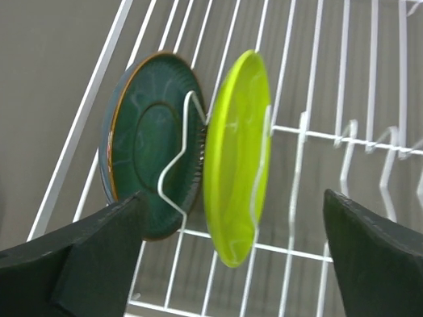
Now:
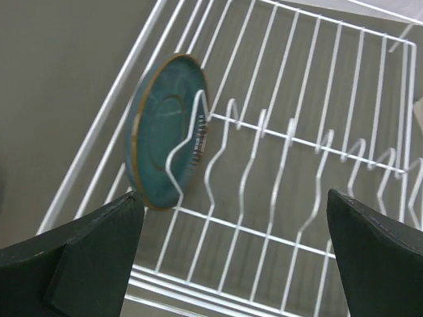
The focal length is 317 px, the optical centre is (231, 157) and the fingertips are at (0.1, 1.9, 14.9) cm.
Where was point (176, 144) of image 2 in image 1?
[169, 160]
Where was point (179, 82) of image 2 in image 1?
[163, 86]
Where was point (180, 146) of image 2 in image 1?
[173, 161]
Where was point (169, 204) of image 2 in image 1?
[172, 228]
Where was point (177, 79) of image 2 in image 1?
[160, 83]
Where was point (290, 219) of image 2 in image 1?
[315, 229]
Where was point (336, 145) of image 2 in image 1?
[360, 135]
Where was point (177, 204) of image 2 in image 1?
[182, 226]
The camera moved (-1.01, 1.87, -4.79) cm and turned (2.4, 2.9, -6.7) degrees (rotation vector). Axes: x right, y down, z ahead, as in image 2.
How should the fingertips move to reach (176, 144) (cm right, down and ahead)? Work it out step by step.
Match in image 1: (169, 160)
Lens distortion: small
Corrected for the turn = (169, 160) rotated by (-2.4, -2.9, 6.7) degrees = (151, 165)
Parallax in x = 151 − 176 = -25 px
Pixels from centre = 151 − 231 = -80 px
Depth = (focal length × move right − pixels from centre × move ahead) ÷ parallax = (317 × (-1.01) − (-80) × (-4.79)) ÷ (-25) = (-320.17 − 383.2) ÷ (-25) = -703.37 ÷ (-25) = 28.1 cm
Right of the camera = (x − centre x) × depth ÷ focal length = (176 − 231) × 28.1 ÷ 317 = -4.9 cm
Down from the camera = (y − centre y) × depth ÷ focal length = (144 − 157) × 28.1 ÷ 317 = -1.2 cm
Offset = (right, down, depth) − fingertips = (-4.9, -1.2, 28.1) − (0.1, 1.9, 14.9) = (-5.0, -3.1, 13.2) cm
Would closing now pinch that exact spot? no
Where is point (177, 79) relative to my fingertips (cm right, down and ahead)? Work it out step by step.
Match in image 1: (160, 83)
Lens distortion: small
Corrected for the turn = (160, 83) rotated by (-2.4, -2.9, 6.7) degrees = (152, 87)
Parallax in x = 152 − 177 = -25 px
Pixels from centre = 152 − 231 = -79 px
Depth = (focal length × move right − pixels from centre × move ahead) ÷ parallax = (317 × (-1.01) − (-79) × (-4.79)) ÷ (-25) = (-320.17 − 378.41) ÷ (-25) = -698.58 ÷ (-25) = 27.9 cm
Right of the camera = (x − centre x) × depth ÷ focal length = (177 − 231) × 27.9 ÷ 317 = -4.8 cm
Down from the camera = (y − centre y) × depth ÷ focal length = (79 − 157) × 27.9 ÷ 317 = -6.9 cm
Offset = (right, down, depth) − fingertips = (-4.8, -6.9, 27.9) − (0.1, 1.9, 14.9) = (-4.9, -8.8, 13.0) cm
Would closing now pinch that exact spot? no
